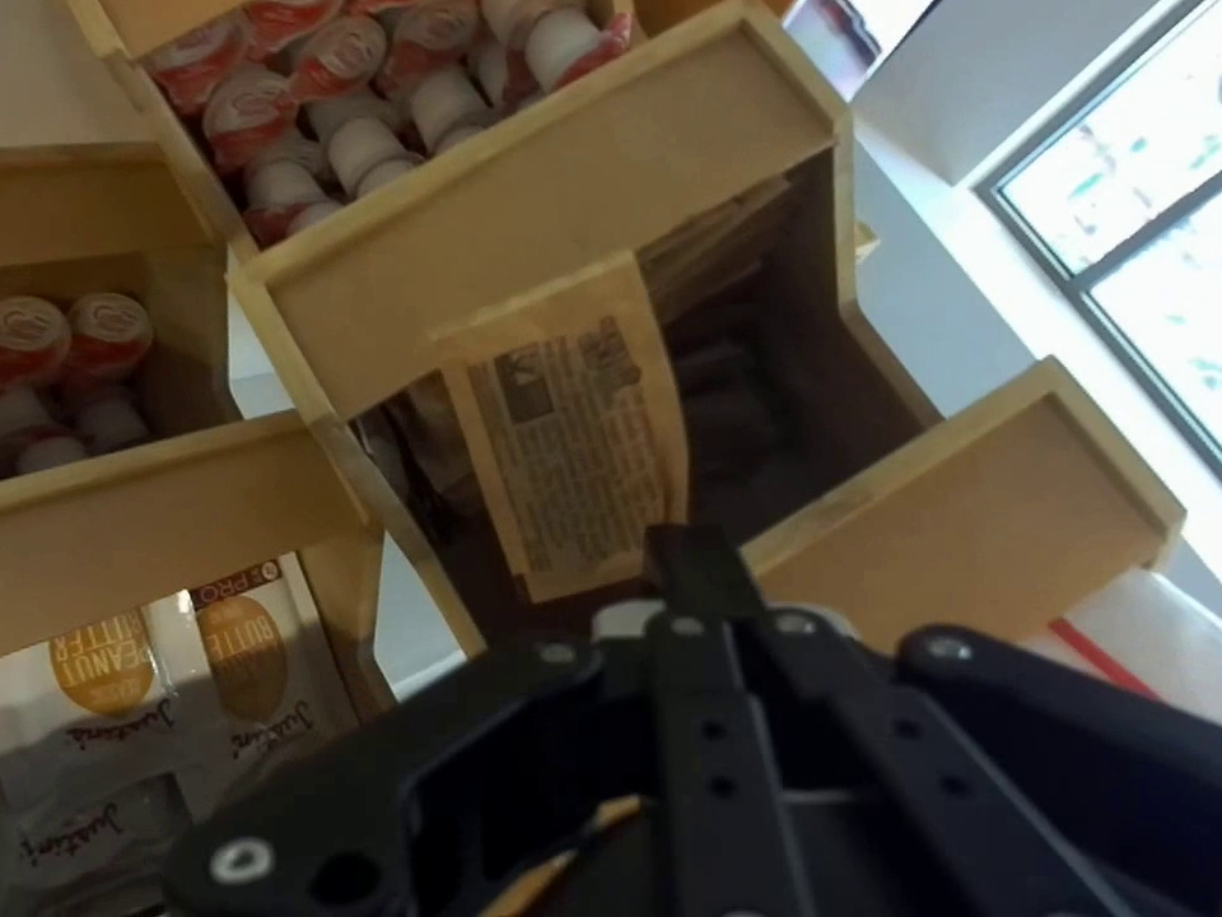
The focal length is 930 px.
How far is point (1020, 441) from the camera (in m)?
0.224
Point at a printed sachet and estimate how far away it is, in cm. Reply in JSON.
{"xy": [575, 432], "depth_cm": 18.0}
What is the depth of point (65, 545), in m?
0.276
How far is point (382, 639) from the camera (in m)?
0.381
